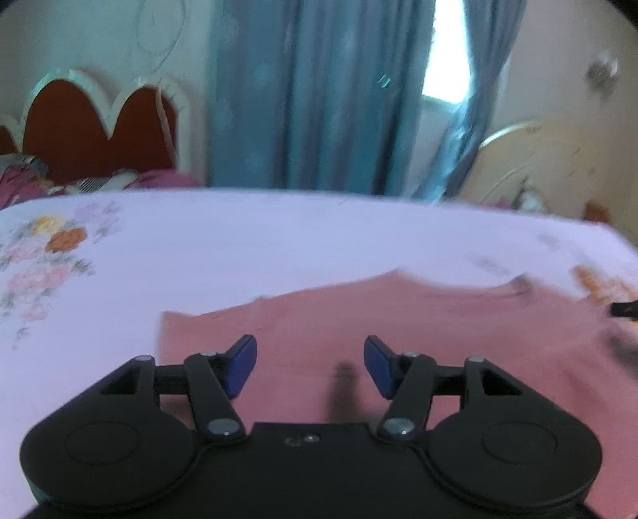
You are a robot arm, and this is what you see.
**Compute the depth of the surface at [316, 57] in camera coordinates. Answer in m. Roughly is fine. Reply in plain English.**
Approximately 0.97 m.

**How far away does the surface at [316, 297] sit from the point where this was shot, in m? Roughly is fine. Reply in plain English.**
I'd estimate 0.24 m.

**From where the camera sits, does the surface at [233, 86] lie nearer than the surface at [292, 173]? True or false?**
True

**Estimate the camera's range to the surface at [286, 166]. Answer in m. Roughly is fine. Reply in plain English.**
1.24 m, roughly.

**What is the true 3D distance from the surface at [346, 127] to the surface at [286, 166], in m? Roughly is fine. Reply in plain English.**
approx 0.31 m

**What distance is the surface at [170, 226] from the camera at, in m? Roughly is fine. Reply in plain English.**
Depth: 0.32 m.

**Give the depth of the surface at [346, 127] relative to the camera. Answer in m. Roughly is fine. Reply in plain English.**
Its depth is about 1.15 m.

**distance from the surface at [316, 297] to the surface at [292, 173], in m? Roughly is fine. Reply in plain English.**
1.10 m or so.

